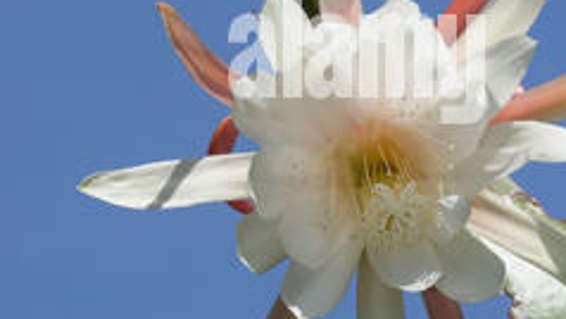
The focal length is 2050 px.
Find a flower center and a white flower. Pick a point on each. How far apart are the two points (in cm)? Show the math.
Flower center: pixel (388, 196), depth ≈ 50.7 cm
White flower: pixel (381, 155), depth ≈ 51.4 cm
Offset in the image plane ≈ 1.0 cm
Depth offset = 51.4 - 50.7 = 0.7 cm
Straight-line distance = √(offset in the image plane² + depth offset²) = √(1.0² + 0.7²) = 1.2 cm
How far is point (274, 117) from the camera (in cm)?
49.1
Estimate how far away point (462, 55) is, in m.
0.51
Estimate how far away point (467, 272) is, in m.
0.50
